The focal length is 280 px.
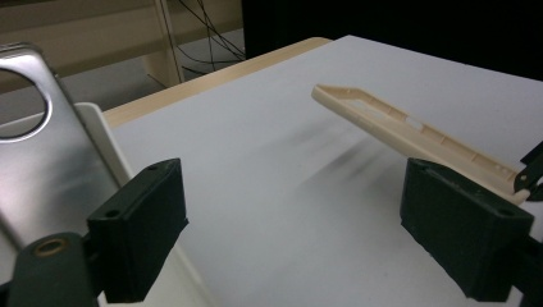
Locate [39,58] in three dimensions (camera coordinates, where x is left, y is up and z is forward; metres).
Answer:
(0.179, 0.074, 0.212)

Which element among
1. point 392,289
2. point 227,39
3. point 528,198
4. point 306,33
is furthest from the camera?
point 227,39

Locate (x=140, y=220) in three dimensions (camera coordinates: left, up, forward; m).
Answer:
(0.033, -0.017, 0.069)

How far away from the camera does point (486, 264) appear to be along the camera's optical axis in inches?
2.56

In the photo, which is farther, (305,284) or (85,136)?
(85,136)

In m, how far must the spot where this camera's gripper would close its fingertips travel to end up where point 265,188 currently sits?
0.173

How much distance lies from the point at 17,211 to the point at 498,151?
0.464 meters

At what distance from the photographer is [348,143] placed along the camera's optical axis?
1.105 feet

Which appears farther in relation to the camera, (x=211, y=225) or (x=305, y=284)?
(x=211, y=225)

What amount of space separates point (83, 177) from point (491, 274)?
26.2 cm

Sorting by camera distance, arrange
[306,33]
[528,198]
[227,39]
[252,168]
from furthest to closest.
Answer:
[227,39], [306,33], [252,168], [528,198]

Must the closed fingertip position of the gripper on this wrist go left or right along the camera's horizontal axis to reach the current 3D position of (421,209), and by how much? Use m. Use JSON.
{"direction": "right", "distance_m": 0.037}

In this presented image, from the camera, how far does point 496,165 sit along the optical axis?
0.689ft

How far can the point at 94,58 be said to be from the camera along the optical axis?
1.398m

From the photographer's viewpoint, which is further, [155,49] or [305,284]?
[155,49]

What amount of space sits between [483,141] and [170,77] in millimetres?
1756

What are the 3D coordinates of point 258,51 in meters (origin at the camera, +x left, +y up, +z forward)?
(0.076, 0.578, 1.568)

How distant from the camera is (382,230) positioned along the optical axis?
9.47 inches

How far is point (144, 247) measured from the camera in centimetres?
7.1

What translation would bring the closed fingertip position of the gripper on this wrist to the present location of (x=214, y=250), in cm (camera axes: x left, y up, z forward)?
(5.7, -7.3, 11.7)

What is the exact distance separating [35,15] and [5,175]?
4.658 ft

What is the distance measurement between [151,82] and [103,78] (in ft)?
1.324

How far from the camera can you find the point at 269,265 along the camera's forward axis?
0.219m

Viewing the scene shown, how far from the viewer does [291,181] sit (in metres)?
0.291

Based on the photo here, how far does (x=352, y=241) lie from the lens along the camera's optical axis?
0.234 m

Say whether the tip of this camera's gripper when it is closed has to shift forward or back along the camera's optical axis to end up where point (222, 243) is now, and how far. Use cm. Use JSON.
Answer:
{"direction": "forward", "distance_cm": 12.2}

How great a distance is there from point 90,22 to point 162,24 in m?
0.338
